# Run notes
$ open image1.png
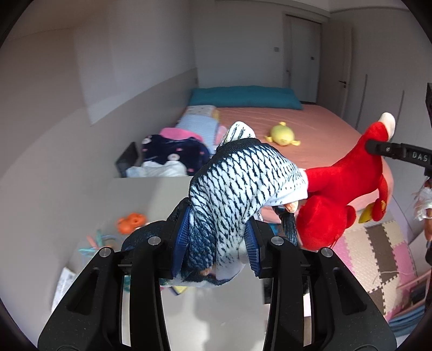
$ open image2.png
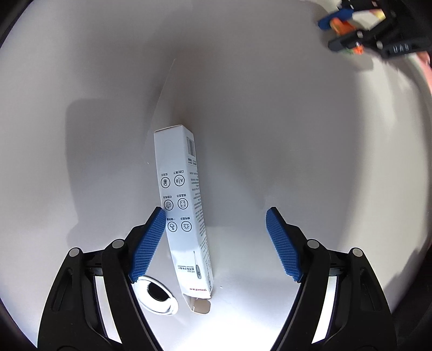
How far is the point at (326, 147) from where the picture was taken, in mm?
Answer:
110
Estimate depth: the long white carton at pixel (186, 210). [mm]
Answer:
101
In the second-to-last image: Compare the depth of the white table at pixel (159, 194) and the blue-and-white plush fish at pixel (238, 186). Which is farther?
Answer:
white table
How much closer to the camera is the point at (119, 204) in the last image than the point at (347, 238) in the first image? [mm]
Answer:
813
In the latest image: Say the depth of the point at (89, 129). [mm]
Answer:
154
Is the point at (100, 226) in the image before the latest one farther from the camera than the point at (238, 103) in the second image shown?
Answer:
Yes.
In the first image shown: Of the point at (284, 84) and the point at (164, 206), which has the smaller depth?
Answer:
point at (164, 206)
